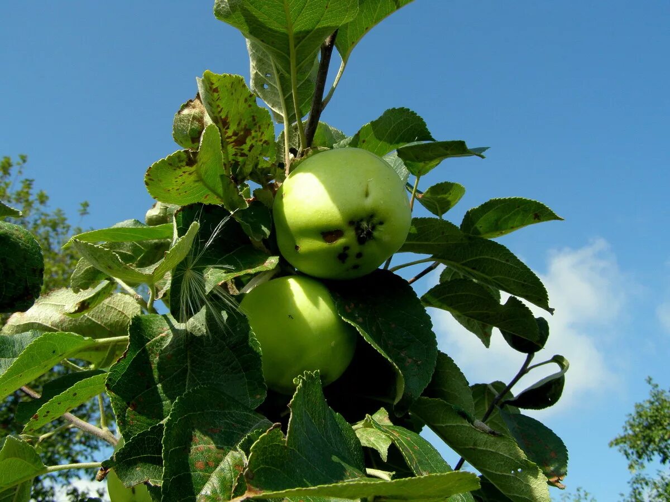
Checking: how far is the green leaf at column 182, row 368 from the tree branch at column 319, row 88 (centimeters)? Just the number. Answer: 16
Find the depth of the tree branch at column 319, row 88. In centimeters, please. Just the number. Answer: 43
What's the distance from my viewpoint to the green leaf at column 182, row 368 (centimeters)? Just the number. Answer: 37
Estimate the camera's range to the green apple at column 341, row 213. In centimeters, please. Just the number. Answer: 37
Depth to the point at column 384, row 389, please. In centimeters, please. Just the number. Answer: 40
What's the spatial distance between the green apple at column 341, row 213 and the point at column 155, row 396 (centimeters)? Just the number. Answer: 12
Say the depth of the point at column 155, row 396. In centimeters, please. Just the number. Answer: 36
